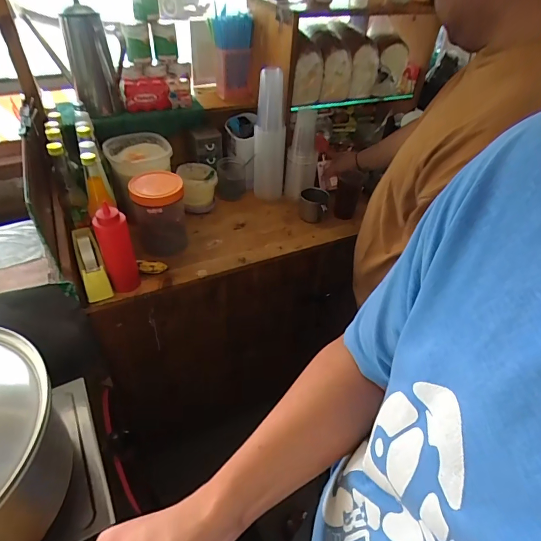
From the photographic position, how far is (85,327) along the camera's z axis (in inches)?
31.81

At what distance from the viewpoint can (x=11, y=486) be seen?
0.409 metres

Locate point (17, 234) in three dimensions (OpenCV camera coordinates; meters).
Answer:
(-0.771, -0.108, 1.172)

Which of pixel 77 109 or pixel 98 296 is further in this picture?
pixel 77 109

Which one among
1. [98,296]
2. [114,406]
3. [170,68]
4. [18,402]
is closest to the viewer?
[18,402]

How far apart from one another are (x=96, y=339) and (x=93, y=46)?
794 mm

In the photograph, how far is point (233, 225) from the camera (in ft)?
3.619

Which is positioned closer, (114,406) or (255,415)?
(114,406)

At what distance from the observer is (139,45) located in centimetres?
115.8

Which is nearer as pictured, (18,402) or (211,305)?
(18,402)

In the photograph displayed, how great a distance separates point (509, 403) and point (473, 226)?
0.339ft

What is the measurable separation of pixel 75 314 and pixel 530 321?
74.9 centimetres

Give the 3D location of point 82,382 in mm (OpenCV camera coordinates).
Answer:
(-366, 219, 749)

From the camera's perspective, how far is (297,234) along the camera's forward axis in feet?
3.517

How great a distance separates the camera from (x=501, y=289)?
22.1 centimetres

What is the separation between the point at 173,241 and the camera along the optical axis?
995 millimetres

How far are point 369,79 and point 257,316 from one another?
2.455 feet

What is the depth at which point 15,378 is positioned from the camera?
53.4 cm

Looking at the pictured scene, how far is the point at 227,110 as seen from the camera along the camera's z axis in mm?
1213

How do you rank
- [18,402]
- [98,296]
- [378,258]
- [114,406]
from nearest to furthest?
[18,402]
[378,258]
[98,296]
[114,406]

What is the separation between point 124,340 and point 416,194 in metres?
0.765

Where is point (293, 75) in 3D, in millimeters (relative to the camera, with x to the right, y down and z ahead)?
(58, -483, 952)

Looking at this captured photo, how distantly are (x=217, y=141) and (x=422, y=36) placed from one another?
0.656 metres
